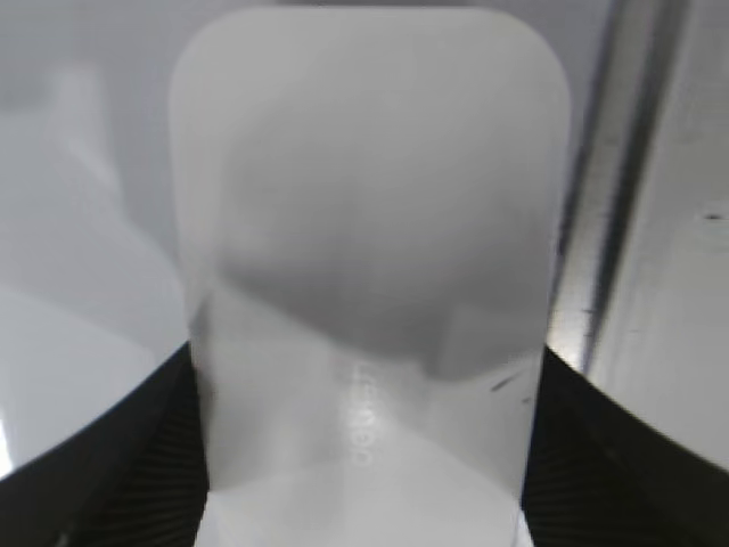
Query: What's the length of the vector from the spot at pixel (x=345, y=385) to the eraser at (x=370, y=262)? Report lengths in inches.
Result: 0.9 inches
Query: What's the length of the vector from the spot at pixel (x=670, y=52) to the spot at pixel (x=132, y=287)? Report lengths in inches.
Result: 4.6 inches
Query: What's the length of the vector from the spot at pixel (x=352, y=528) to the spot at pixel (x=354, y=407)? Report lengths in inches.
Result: 1.1 inches
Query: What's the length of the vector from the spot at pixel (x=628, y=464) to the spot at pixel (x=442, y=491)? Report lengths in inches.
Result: 1.6 inches
